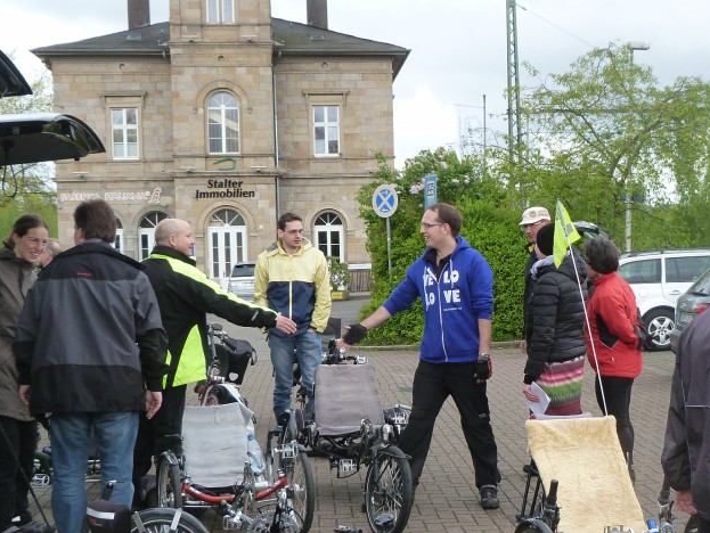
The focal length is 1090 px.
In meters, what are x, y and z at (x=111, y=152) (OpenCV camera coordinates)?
(-11.01, -5.16, 51.05)

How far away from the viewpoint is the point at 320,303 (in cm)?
997

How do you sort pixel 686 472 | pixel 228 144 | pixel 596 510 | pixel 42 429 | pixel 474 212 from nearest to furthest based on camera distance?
pixel 686 472, pixel 596 510, pixel 42 429, pixel 474 212, pixel 228 144

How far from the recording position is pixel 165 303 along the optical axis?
7140 mm

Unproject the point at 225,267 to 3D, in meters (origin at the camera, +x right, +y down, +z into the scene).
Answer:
(-5.86, 0.05, 50.29)

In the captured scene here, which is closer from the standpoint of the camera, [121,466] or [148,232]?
[121,466]

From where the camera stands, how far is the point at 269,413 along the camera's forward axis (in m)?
12.6

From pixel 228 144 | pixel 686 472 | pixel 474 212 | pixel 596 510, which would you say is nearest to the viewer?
pixel 686 472

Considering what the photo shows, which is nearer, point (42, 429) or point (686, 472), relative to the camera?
point (686, 472)

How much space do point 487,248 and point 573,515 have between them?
14359 millimetres

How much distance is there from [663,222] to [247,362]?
67.8 ft

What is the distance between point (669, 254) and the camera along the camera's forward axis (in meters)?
20.0

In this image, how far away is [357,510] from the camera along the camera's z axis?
7.80m

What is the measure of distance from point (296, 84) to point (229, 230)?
7412mm

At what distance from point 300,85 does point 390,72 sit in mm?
4217

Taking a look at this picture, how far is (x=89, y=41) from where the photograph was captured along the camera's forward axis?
175 ft

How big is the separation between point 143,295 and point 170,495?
139 centimetres

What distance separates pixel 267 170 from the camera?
49542 mm

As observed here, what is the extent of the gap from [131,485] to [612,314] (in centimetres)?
325

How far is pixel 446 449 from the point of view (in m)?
10.2

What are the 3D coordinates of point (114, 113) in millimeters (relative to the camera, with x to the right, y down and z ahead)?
(-10933, -6978, 51520)

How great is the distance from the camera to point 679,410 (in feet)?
12.8

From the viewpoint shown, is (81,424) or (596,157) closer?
(81,424)
